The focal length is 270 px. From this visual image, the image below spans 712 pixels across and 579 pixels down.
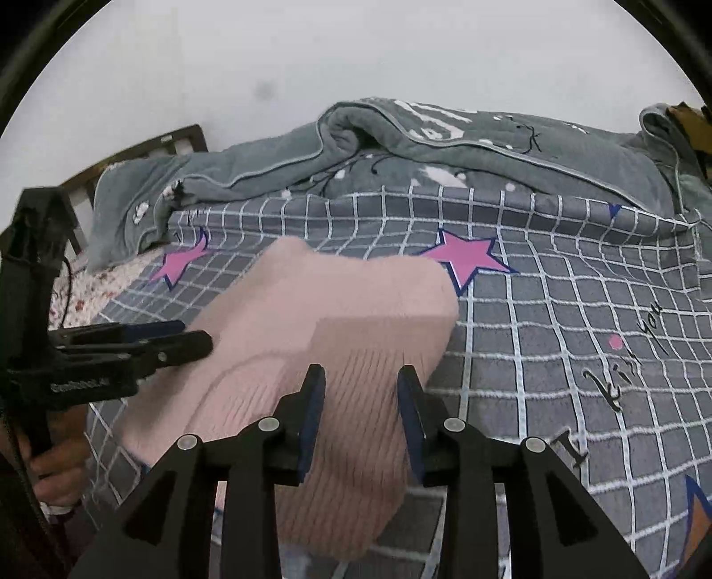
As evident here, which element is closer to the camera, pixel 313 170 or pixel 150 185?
pixel 313 170

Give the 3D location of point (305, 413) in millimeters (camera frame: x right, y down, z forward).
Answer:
(-19, 37, 85)

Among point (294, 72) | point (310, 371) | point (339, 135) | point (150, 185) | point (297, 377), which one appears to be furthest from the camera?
point (294, 72)

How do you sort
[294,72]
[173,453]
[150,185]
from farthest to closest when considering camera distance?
1. [294,72]
2. [150,185]
3. [173,453]

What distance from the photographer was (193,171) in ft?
1.79

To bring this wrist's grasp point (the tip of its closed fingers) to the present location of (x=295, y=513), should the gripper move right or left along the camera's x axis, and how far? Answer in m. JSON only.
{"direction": "left", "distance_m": 0.026}

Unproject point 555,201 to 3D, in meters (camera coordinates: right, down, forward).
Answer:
(0.255, -0.134, 0.277)

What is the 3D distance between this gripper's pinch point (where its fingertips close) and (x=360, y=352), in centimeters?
2.2

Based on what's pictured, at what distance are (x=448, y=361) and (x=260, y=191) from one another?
44.6 centimetres

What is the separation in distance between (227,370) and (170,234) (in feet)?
1.75

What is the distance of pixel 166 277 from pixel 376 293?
1.316 ft

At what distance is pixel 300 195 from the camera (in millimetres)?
438

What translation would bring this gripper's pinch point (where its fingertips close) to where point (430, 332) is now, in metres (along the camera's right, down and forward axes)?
(0.041, -0.019, 0.033)

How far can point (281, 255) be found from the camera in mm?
289

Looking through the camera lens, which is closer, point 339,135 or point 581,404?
point 581,404

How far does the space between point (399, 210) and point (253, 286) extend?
251 mm

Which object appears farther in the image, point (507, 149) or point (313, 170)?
point (313, 170)

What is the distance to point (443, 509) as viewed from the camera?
0.364ft

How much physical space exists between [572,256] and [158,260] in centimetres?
72.2

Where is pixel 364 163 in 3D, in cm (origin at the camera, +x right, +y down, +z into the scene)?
(0.5, -22.6, 40.4)

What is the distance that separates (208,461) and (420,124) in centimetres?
56.9

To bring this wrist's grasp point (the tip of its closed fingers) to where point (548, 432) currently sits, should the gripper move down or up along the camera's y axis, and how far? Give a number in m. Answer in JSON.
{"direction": "down", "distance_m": 0.047}

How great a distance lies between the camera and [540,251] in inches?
11.50

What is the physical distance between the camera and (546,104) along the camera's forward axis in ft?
1.47

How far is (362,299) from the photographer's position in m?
0.20

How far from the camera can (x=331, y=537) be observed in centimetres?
7.6

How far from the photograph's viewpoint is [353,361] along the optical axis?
0.14 metres
